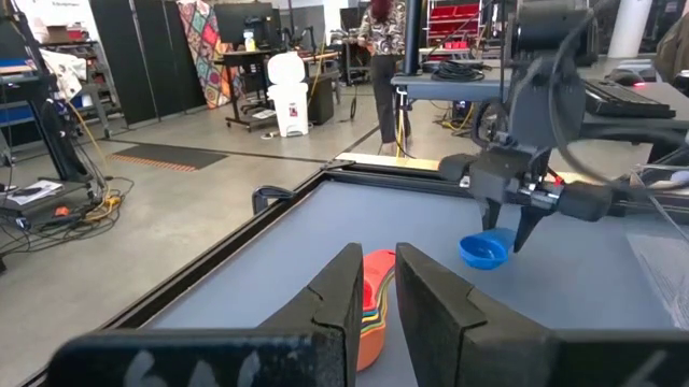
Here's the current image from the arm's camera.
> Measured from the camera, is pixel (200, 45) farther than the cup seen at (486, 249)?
Yes.
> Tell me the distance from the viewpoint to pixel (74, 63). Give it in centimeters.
351
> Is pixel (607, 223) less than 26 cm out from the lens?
No.
